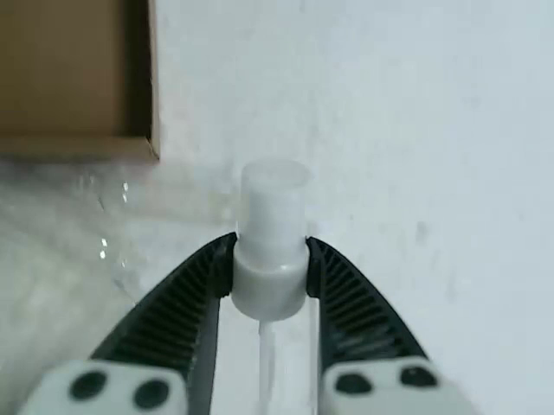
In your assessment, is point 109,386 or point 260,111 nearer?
point 109,386

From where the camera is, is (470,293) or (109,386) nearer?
(109,386)

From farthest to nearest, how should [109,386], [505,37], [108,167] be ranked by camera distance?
[505,37] → [108,167] → [109,386]

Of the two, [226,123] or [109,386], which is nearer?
[109,386]

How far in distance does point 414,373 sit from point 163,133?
266 millimetres

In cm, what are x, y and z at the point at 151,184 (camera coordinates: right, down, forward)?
(-10.0, -1.7, 29.4)

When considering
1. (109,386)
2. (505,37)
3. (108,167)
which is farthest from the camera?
(505,37)

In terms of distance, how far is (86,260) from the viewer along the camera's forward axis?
11.07 inches

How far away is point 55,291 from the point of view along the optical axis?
27.6cm

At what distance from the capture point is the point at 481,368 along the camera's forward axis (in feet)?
1.067

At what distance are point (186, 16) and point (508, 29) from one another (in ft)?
0.945

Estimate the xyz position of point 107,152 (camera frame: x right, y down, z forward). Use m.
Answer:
(-0.124, -0.039, 0.274)

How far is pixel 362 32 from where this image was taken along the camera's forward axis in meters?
0.333

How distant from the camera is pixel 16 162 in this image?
279 millimetres

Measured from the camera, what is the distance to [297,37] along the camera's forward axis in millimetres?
323

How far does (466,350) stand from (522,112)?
218mm

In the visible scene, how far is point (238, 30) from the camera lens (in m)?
0.314

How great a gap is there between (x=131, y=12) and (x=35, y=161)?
0.132 m

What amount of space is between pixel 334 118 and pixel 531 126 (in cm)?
18.7

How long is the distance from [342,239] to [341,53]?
0.156 meters

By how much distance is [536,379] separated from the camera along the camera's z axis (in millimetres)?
333

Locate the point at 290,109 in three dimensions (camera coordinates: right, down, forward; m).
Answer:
(0.004, -0.080, 0.318)

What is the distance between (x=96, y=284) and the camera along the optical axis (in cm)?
28.1
